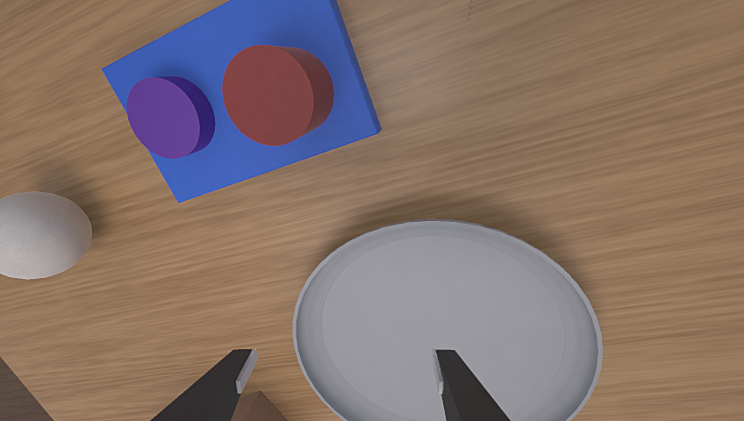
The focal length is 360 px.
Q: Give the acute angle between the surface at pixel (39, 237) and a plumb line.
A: Roughly 28°.
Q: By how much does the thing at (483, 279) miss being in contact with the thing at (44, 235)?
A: Roughly 4.4 inches.
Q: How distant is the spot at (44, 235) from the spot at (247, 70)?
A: Roughly 5.2 inches.
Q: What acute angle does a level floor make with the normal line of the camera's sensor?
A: Roughly 65°.
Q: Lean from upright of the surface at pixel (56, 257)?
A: Roughly 24°.
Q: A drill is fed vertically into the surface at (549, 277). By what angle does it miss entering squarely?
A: Roughly 31°.
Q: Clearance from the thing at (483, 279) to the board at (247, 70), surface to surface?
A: Roughly 1.5 inches.
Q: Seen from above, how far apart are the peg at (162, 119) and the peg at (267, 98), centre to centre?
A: Roughly 2.1 inches.
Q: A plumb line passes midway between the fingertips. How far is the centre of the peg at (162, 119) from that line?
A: Roughly 4.1 inches.
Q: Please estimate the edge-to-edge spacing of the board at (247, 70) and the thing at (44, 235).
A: Roughly 2.1 inches.
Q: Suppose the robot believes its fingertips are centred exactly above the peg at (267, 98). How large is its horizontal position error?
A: Roughly 3.2 inches.
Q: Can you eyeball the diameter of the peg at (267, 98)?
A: Roughly 1.2 inches.
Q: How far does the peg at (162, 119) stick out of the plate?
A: Roughly 0.4 inches.
